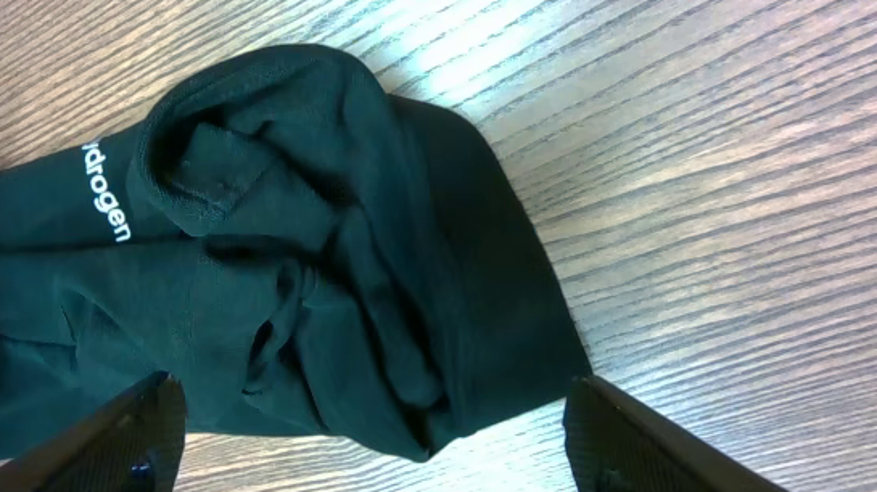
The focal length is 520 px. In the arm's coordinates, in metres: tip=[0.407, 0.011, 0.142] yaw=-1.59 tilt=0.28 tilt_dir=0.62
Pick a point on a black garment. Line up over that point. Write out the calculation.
Black garment: pixel (279, 248)
Going straight down, the gripper lands at: (428, 229)
Gap right in the image: about -0.066 m
Gap up in the image: about -0.010 m
Image right, in the arm's axes = (cos(yaw), sin(yaw)) = (cos(-1.59), sin(-1.59)) = (-0.019, -1.000)
Image up, in the arm's axes = (-sin(yaw), cos(yaw)) = (1.000, -0.019)
Move = gap right * image right + gap up * image up = -0.066 * (-0.019, -1.000) + (-0.010) * (1.000, -0.019) = (-0.009, 0.066) m
New position = tip + move = (0.407, 0.011) + (-0.009, 0.066) = (0.398, 0.077) m
Length of the move = sqrt((-0.009)^2 + 0.066^2) = 0.067 m
Lined up already (within 0.02 m)? 0.067 >= 0.02, so no
